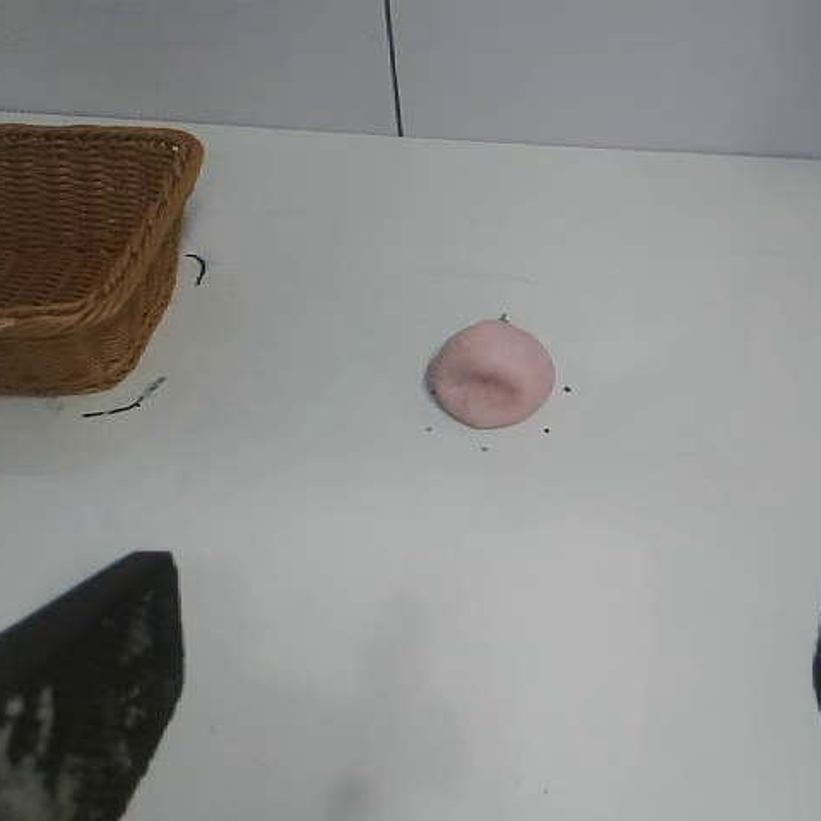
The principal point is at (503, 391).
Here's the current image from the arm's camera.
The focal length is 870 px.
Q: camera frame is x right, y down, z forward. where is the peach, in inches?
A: (-0.2, -0.3, 18.3)
